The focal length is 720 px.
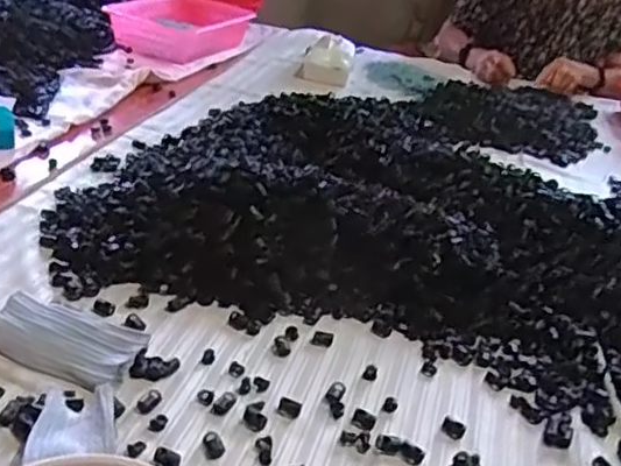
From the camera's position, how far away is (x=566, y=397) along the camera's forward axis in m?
0.68

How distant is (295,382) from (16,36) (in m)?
0.91

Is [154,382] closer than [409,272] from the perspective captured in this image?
Yes

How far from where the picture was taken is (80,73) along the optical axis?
4.212 ft

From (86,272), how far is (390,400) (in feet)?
1.09

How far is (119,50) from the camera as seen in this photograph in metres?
1.43

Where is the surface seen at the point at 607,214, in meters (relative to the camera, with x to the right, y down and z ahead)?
(0.356, -0.022, 0.884)

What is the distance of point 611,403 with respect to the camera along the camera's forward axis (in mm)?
674

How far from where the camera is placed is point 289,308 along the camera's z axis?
0.74 meters

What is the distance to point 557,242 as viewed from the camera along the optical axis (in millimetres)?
853

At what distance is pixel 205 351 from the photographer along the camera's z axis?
2.174 feet

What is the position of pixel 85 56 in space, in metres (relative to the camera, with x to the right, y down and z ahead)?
(-0.427, -0.335, 1.348)

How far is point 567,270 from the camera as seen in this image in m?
0.82

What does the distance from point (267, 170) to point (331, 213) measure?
0.293 feet

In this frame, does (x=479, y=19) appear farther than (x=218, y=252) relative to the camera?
Yes

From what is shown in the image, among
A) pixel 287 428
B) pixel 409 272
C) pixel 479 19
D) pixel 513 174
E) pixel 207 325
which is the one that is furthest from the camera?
pixel 479 19

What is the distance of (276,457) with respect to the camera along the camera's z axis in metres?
0.57

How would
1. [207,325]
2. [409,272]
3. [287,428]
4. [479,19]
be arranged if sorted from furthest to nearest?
[479,19] → [409,272] → [207,325] → [287,428]

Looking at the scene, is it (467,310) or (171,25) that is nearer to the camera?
(467,310)

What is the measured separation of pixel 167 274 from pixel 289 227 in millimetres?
140

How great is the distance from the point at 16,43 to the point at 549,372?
1020mm

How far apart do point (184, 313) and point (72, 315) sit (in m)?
0.11

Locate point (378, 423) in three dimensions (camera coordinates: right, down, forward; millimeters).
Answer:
(57, 162, 618)
